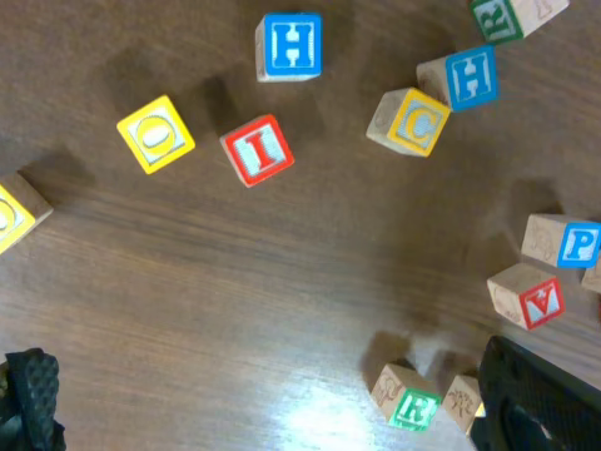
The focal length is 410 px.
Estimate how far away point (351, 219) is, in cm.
27.1
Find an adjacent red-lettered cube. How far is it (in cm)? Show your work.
Location: (257, 148)
Edge pixels: (231, 163), (283, 137)
Size in the image = √((283 − 231)² + (163 − 137)²) = 58 px
Physical size ≈ 3.1 cm
Distance = focal length × physical size ÷ size in the image = 410 × 3.1 ÷ 58 = 21.9 cm
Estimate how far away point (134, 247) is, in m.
0.253
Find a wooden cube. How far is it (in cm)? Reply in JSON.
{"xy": [3, 211], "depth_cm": 20.8}
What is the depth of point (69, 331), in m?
0.259
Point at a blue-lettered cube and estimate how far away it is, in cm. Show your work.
Location: (457, 79)
Edge pixels: (453, 54), (467, 108)
Size in the image = √((467 − 453)² + (108 − 54)²) = 56 px
Physical size ≈ 3.2 cm
Distance = focal length × physical size ÷ size in the image = 410 × 3.2 ÷ 56 = 23.4 cm
